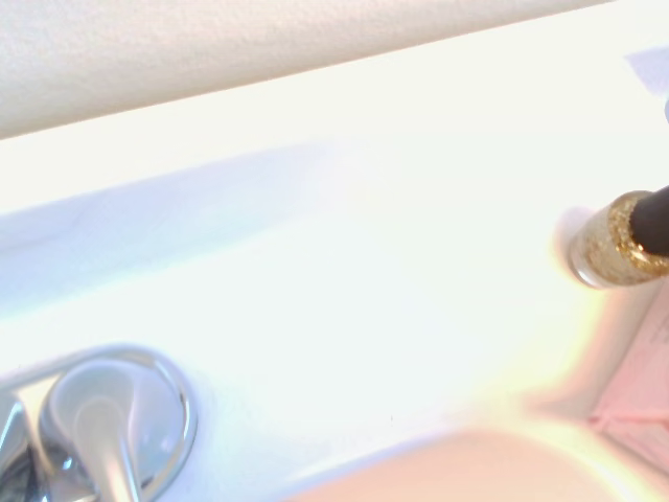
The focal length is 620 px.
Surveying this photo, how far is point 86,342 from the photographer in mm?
310

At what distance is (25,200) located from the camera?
32.6 cm

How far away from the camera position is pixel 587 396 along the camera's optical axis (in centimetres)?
34.1

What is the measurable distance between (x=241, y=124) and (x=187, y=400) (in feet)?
0.505

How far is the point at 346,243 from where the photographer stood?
0.347 m

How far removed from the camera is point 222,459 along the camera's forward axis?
30.3cm

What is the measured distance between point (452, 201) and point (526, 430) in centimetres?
13.1

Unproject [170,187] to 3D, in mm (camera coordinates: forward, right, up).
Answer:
(341, -93, 36)

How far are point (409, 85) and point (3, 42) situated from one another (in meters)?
0.231

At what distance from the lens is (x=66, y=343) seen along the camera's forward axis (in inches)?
12.15

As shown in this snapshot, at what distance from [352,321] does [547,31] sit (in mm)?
229

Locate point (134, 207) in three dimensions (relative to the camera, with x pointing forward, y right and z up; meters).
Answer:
(0.335, -0.111, 0.025)

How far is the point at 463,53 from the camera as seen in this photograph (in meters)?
0.390

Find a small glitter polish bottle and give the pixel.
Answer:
(617, 241)

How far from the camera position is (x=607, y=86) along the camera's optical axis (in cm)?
39.8
